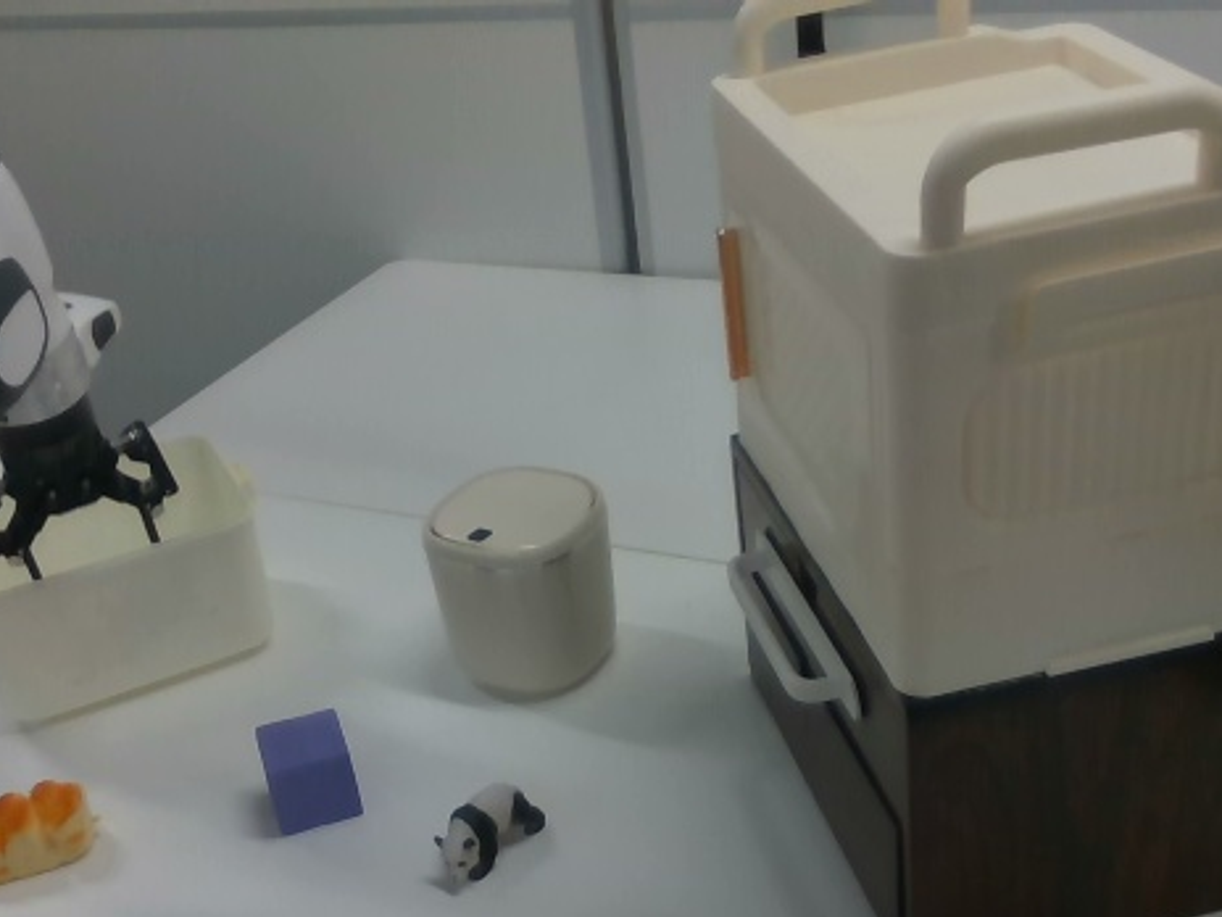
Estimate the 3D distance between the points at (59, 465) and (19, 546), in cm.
9.6
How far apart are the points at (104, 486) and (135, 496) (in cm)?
3.1
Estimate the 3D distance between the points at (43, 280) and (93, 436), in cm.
13.6
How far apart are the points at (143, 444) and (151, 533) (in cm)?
8.8
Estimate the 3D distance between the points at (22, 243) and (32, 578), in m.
0.30
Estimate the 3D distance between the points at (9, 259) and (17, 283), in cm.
2.3
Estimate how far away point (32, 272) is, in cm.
105.8
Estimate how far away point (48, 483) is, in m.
1.19
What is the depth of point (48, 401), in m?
1.11
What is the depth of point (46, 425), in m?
1.14
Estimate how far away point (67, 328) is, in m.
1.11
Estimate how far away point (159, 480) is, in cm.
123.7
